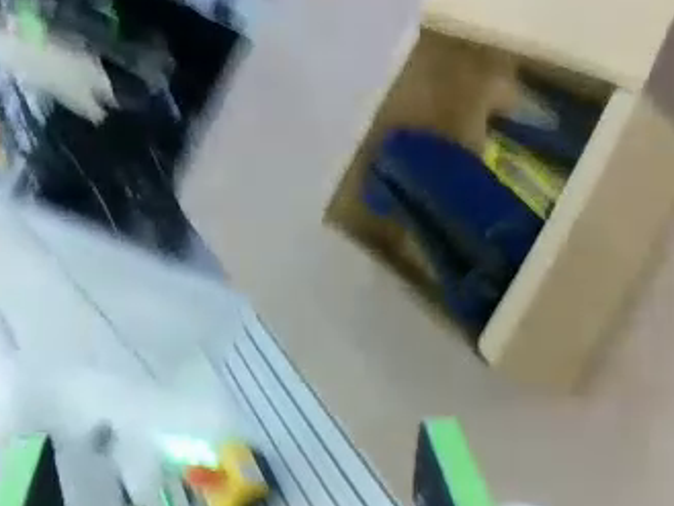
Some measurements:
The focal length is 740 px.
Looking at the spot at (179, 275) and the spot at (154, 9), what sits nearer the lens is the spot at (154, 9).
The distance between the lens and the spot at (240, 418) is 39 in.
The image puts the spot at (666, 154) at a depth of 17 in.
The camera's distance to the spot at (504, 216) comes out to 19 in.
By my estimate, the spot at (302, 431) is 35 in from the camera.
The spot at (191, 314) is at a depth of 87 in.
